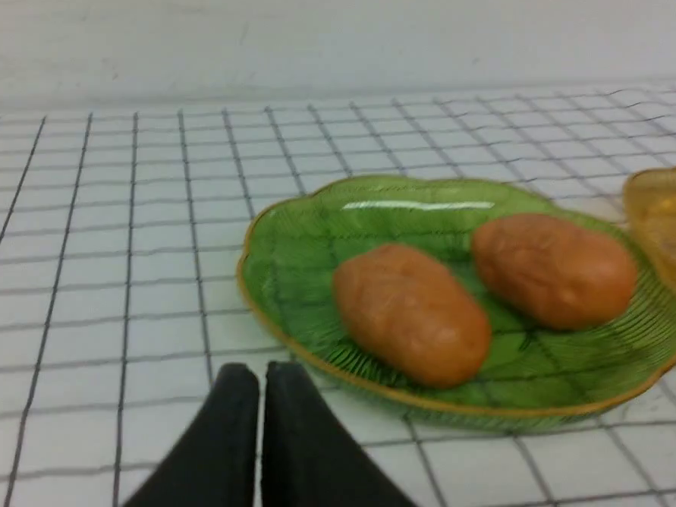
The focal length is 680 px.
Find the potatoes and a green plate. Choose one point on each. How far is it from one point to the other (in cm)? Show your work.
Potatoes: pixel (412, 313), depth ≈ 33.8 cm
Green plate: pixel (291, 249), depth ≈ 46.2 cm
Difference in the image plane ≈ 6.0 cm
Depth difference = 46.2 - 33.8 = 12.4 cm
Distance = √(difference in the image plane² + depth difference²) = √(6.0² + 12.4²) = 13.8 cm
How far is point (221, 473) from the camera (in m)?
0.080
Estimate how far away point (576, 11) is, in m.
0.757
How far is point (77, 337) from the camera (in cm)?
40.6
